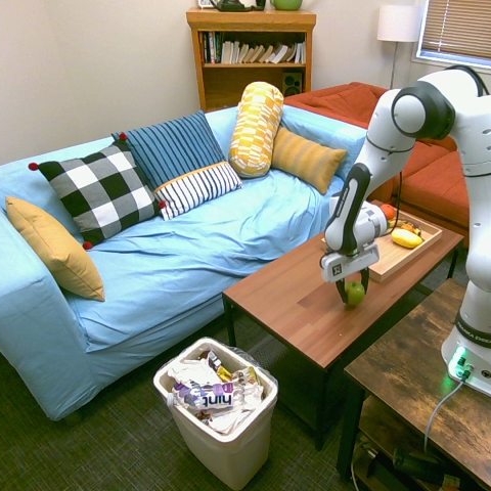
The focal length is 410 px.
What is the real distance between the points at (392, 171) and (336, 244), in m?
0.23
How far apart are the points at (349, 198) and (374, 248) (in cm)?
30.8
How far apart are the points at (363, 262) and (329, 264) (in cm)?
12.4
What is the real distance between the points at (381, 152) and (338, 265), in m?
0.40
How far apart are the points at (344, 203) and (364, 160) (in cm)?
11.6
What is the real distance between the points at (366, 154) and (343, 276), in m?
0.41
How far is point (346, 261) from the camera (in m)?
1.21
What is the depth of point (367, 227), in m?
1.05
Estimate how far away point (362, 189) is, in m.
0.94
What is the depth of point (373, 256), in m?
1.25
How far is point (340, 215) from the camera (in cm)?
101.2
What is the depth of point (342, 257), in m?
1.19
